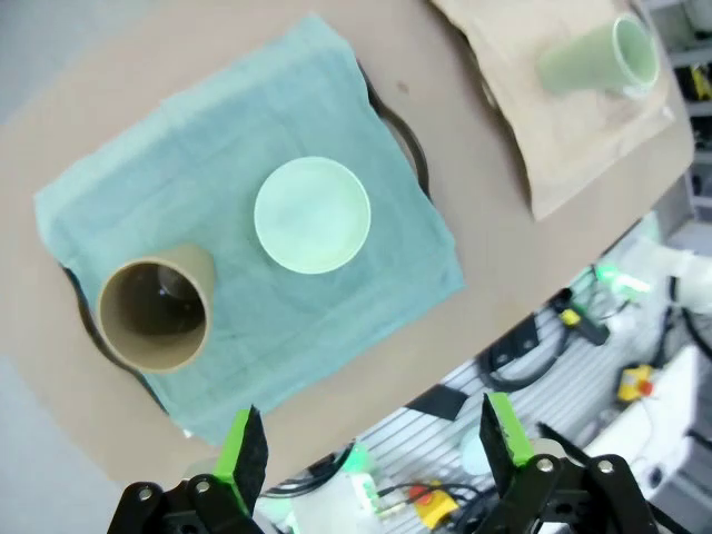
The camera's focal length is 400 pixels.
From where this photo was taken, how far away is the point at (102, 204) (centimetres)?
37.0 cm
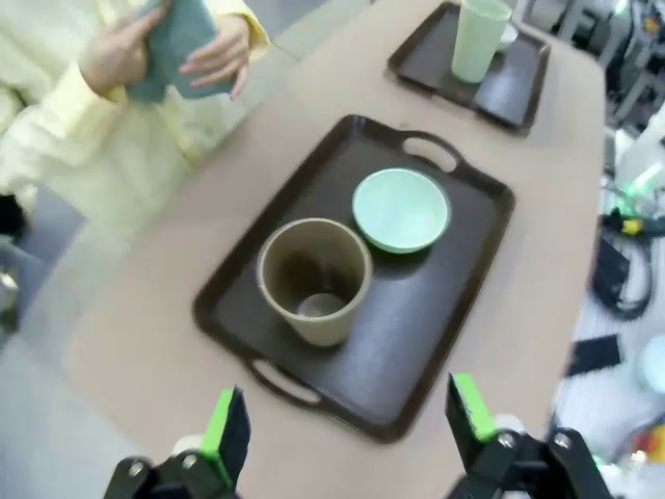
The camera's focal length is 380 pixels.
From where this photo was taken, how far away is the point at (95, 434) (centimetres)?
114.3 cm
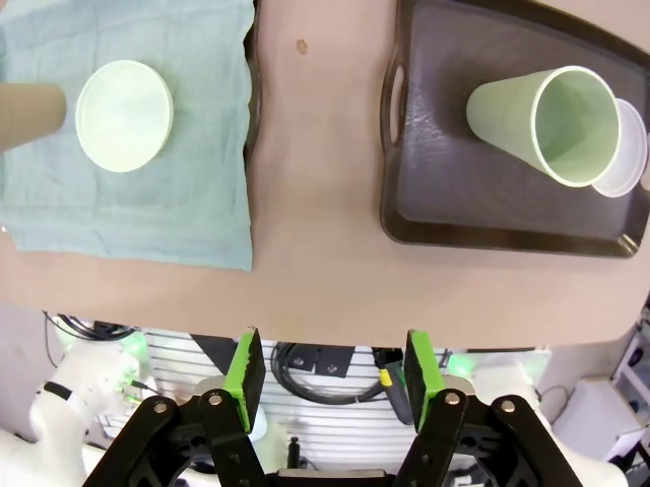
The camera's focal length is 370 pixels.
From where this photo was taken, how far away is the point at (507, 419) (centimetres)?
9.2 cm
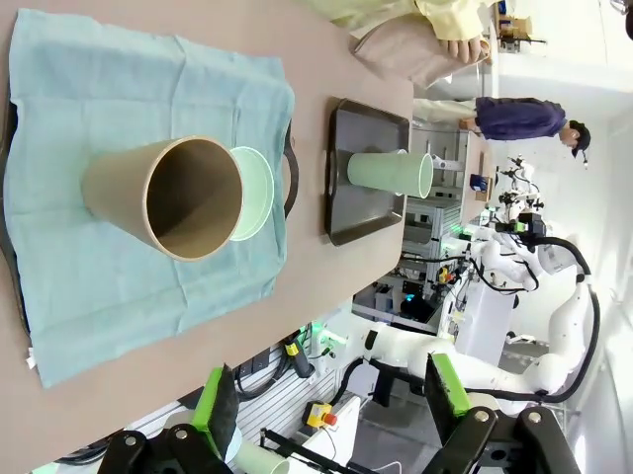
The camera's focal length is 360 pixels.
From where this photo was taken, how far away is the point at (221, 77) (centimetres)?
39.9 cm
